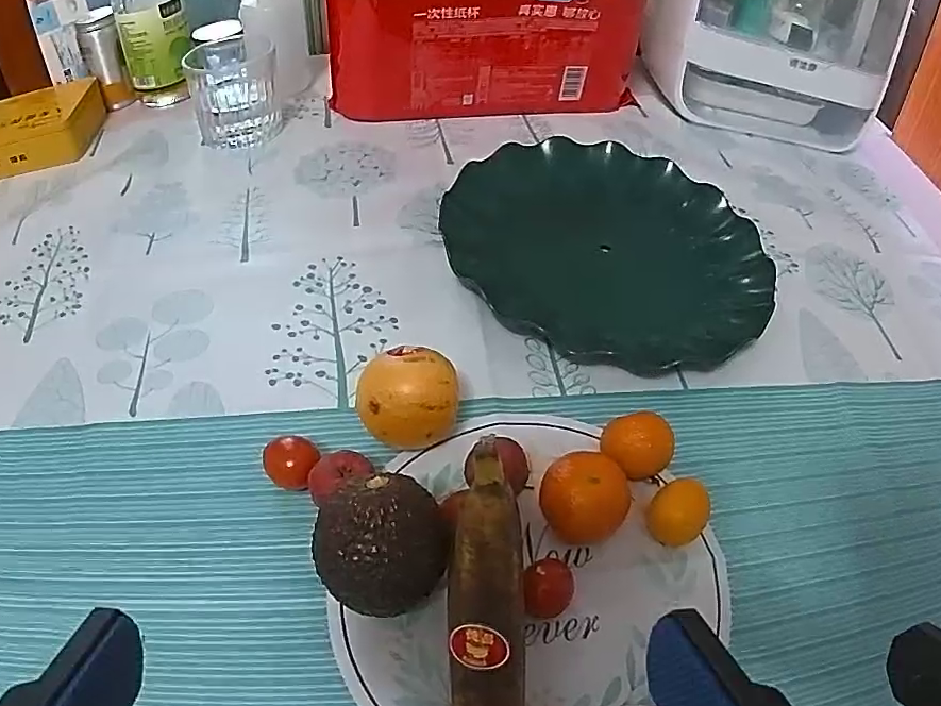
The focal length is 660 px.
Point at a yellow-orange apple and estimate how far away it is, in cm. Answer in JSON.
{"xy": [407, 393], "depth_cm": 31.9}
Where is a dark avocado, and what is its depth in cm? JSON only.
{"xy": [380, 543], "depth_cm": 26.0}
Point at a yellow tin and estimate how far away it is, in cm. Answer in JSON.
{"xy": [19, 134], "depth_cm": 51.5}
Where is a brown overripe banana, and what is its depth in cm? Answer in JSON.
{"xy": [482, 633], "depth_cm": 26.3}
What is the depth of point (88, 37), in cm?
53.6
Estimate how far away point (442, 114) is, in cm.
55.1
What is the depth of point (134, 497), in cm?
34.5
